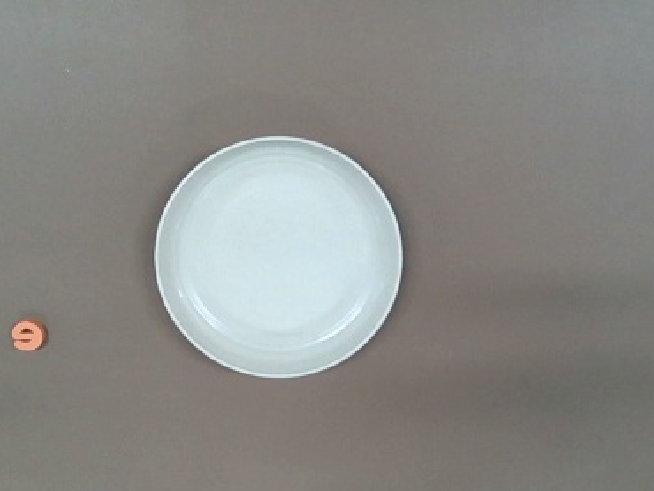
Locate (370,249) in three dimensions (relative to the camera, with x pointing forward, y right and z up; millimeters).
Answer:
(568, 36, -4)

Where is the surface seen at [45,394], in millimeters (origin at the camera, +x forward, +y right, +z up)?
(585, -246, -131)

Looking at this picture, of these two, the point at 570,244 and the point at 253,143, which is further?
the point at 570,244

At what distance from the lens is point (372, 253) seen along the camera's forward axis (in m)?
0.568

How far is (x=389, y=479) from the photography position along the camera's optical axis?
616 mm

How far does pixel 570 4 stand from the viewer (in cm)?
55.1

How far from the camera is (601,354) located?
60.4cm

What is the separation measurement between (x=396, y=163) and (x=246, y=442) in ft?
0.911

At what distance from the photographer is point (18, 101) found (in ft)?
1.773

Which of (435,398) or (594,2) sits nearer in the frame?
(594,2)

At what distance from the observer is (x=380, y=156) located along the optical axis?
1.850ft

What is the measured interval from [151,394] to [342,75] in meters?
0.316

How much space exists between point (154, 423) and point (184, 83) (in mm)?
292

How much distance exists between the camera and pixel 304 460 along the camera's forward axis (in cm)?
60.9

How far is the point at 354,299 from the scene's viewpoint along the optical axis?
57.5cm

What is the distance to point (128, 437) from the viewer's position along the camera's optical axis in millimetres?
596

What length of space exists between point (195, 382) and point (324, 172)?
0.214 m

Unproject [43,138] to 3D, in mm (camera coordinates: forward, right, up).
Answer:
(547, -227, 85)

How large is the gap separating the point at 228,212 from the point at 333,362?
0.498ft

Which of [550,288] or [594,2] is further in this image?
[550,288]

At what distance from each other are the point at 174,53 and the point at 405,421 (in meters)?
0.367
